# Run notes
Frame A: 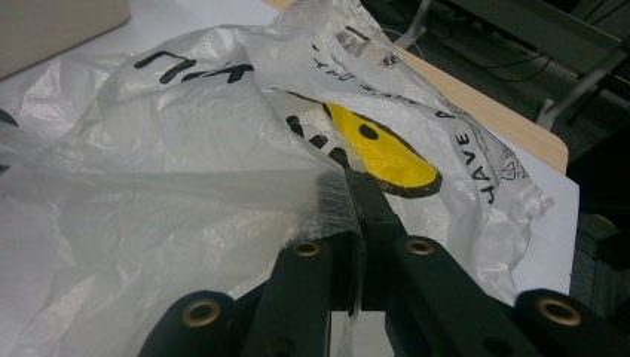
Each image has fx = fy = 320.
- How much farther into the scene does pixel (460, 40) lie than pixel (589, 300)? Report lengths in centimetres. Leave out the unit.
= 75.1
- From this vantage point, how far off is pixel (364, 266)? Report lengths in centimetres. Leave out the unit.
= 7.9
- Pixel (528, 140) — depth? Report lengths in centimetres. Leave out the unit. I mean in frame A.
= 39.5
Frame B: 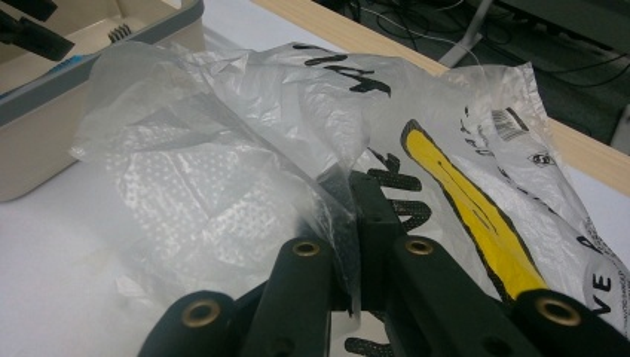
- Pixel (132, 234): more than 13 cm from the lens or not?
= Yes.
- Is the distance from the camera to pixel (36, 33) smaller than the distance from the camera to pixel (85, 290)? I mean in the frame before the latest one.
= No.
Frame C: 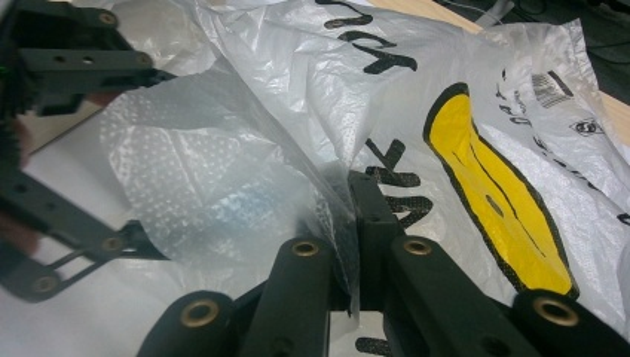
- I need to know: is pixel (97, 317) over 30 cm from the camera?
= No.
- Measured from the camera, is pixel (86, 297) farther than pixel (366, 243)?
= Yes.
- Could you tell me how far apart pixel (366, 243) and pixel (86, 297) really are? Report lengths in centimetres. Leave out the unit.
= 22.2
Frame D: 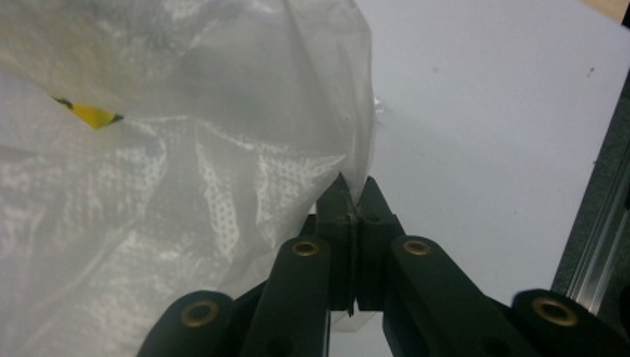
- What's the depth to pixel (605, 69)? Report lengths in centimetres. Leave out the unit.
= 24.6
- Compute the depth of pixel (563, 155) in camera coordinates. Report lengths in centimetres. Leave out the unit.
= 23.1
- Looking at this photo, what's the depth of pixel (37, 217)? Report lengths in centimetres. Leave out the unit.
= 19.3
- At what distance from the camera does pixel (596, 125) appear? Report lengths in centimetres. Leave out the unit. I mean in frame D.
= 23.6
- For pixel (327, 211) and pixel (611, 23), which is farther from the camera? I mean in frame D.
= pixel (611, 23)
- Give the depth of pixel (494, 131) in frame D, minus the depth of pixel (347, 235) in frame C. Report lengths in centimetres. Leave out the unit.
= 14.8
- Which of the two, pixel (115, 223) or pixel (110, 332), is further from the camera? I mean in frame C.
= pixel (115, 223)
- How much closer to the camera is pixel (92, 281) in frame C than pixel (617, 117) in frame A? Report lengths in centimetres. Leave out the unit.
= 134.0
